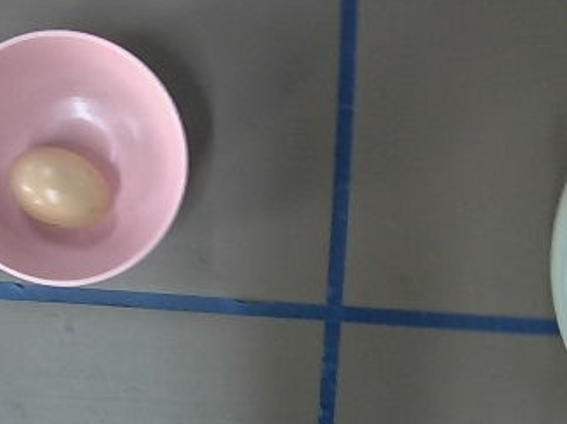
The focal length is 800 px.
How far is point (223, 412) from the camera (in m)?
0.49
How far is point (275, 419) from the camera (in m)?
0.49
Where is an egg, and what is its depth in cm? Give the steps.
Position in the image: (58, 183)
Opposite edges: (13, 165), (106, 211)
Apparent size = √((106 − 13)² + (211 − 165)²) = 104 px
Physical size ≈ 6.3 cm
Depth = focal length × physical size ÷ apparent size = 800 × 6.3 ÷ 104 = 48.5 cm
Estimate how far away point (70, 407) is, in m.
0.49
